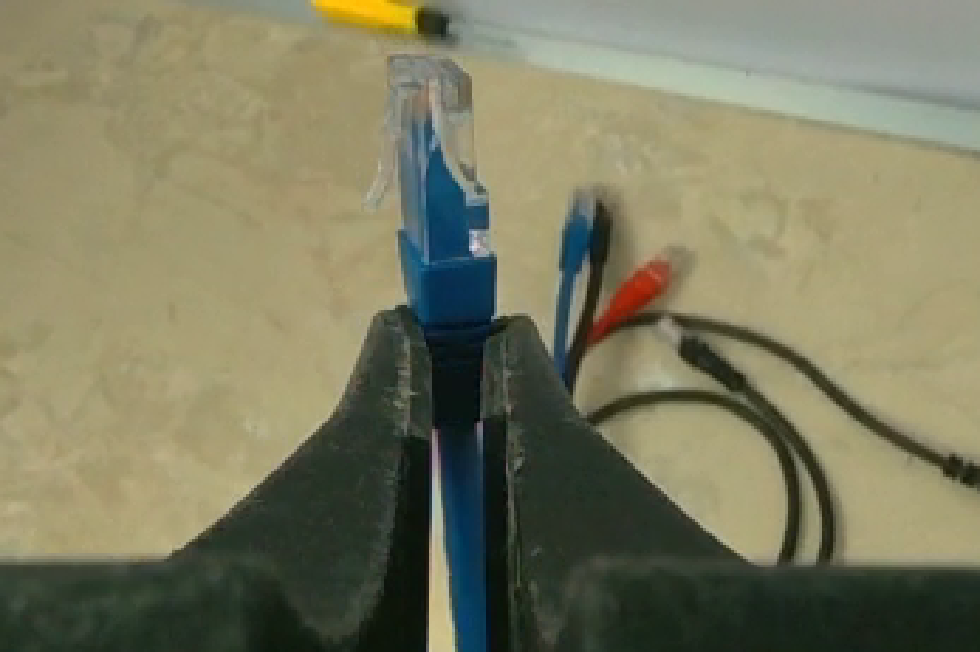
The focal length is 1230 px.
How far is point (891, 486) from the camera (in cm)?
49.8
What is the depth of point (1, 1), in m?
0.858
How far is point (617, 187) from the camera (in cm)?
60.8
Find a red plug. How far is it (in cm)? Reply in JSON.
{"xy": [656, 275], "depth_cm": 56.7}
